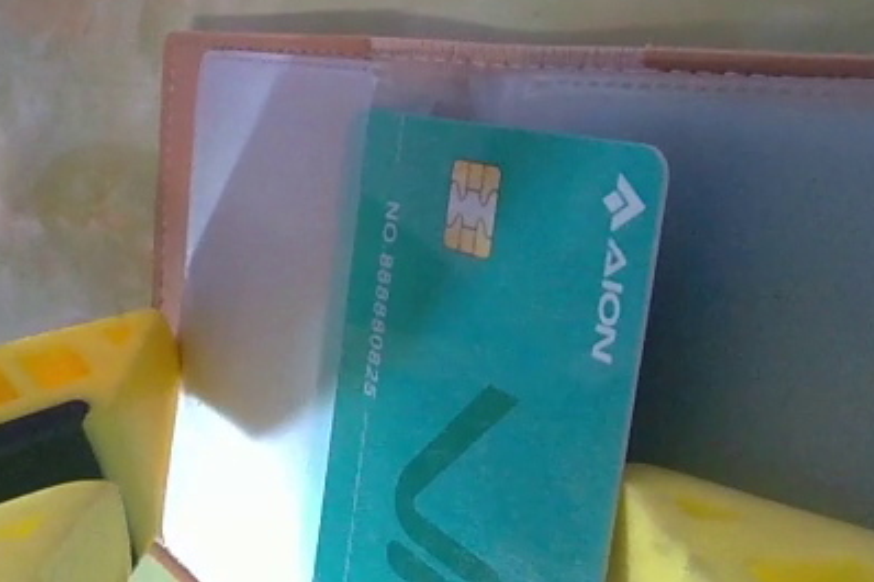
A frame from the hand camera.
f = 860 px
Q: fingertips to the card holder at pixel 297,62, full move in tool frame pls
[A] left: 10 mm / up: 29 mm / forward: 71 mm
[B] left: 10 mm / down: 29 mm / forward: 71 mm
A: [A] left: 10 mm / up: 29 mm / forward: 71 mm
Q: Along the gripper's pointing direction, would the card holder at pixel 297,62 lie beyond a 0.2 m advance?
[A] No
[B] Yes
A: [A] No
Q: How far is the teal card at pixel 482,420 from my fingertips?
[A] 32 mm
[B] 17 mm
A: [B] 17 mm
